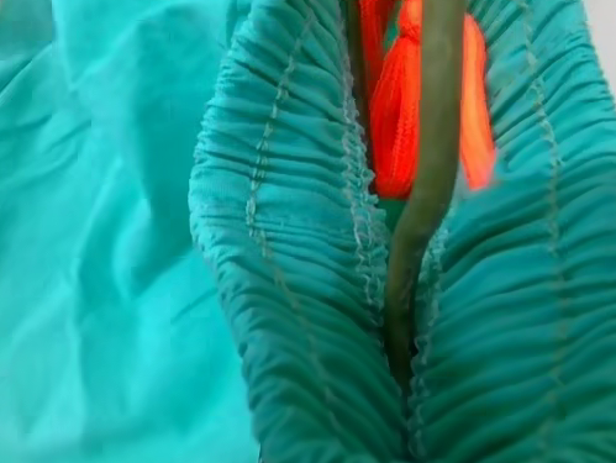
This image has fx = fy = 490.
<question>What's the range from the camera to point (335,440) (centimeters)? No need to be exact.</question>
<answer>6 centimeters, roughly.</answer>
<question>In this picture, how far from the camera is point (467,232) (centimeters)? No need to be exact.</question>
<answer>Point (467,232) sits about 7 centimeters away.</answer>
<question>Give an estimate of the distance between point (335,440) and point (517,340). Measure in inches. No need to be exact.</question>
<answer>I'd say 1 inch.</answer>
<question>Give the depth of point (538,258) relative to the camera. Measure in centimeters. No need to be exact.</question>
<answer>About 7 centimeters from the camera.</answer>
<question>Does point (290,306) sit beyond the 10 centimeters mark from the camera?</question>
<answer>no</answer>
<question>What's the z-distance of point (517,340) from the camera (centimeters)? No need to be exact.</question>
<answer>6 centimeters from the camera.</answer>
